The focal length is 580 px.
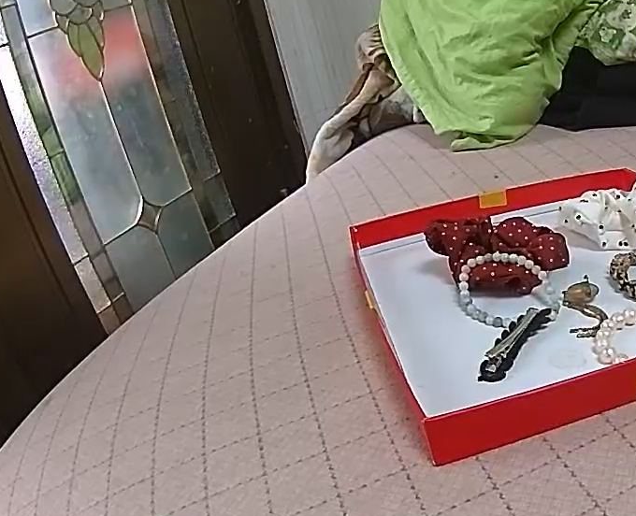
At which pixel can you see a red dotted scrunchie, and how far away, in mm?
[486, 237], 394 mm

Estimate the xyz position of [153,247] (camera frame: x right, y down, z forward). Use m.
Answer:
(-0.293, -0.026, 0.997)

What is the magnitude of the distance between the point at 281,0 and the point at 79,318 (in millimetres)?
758

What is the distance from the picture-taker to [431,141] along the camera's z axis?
0.749m

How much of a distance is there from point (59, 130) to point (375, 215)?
0.562 metres

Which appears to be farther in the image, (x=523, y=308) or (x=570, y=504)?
(x=523, y=308)

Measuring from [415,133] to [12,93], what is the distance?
2.008ft

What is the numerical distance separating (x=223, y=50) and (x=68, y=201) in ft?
1.428

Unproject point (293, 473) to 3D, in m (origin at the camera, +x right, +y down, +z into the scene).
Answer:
(-0.015, 0.110, 0.283)

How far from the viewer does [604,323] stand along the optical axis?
0.990 ft

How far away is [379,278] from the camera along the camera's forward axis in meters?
0.446

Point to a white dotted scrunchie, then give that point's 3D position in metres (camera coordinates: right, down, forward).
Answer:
(614, 209), at (0.216, -0.042, 0.386)

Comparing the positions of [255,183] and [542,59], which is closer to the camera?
[542,59]

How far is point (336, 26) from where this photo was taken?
3.878 feet

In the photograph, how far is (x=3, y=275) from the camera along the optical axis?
0.756 metres

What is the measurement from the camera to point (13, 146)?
0.764 meters

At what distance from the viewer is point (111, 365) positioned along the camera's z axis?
47.7 cm

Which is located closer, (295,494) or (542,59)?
(295,494)

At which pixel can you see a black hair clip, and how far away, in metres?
(514,343), 0.308 metres

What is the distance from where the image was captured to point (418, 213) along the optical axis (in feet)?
1.598
